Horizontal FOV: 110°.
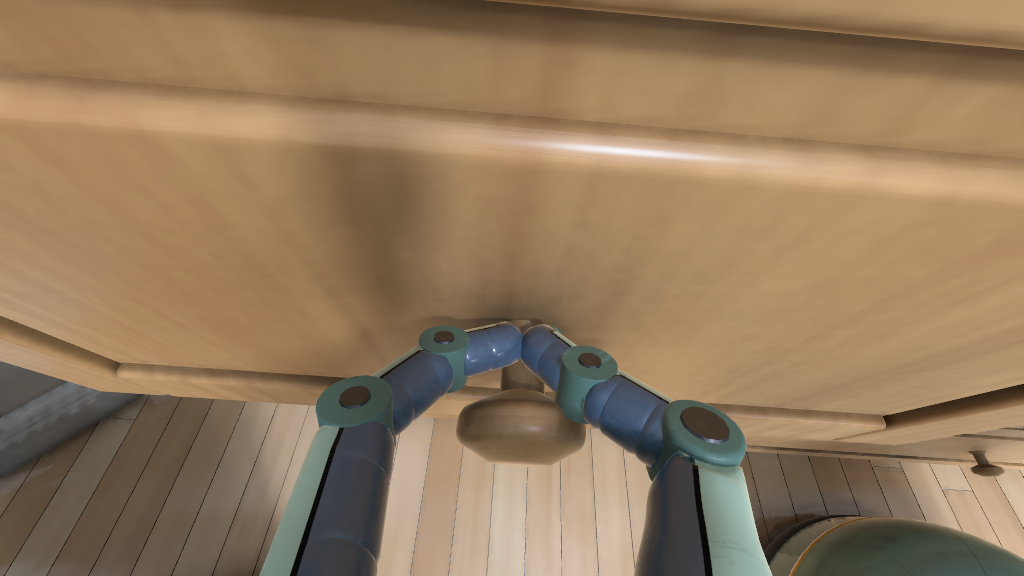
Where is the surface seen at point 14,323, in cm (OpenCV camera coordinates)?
(-17.0, 1.2, 12.4)

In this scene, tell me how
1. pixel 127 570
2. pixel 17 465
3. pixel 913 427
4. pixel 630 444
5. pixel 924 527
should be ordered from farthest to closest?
pixel 17 465 > pixel 127 570 > pixel 924 527 > pixel 913 427 > pixel 630 444

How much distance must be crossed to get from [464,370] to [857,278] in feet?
0.26

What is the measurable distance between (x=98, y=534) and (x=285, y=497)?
10.52 inches

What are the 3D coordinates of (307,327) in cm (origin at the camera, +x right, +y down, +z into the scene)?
(-5.8, 1.1, 10.3)

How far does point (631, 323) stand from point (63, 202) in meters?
0.11

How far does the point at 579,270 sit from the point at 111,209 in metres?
0.08

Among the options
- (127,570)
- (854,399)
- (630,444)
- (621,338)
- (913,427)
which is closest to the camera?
(630,444)

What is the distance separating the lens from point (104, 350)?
5.11 inches

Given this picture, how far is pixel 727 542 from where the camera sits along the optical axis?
1.63 inches

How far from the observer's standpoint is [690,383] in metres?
0.13

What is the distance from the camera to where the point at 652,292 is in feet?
0.25

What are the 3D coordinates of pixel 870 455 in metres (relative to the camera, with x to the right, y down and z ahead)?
(0.578, 0.270, 0.586)

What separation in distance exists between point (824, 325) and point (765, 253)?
3.9 centimetres

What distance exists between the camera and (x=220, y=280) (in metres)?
0.08

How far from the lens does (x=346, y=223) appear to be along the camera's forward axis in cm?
6.3

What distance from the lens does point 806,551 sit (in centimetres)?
50.9

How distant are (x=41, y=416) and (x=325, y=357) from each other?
82.1 centimetres

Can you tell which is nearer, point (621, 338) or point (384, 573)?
point (621, 338)

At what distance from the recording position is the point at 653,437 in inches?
2.38

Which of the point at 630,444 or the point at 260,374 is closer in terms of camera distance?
the point at 630,444

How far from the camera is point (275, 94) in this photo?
0.159 ft
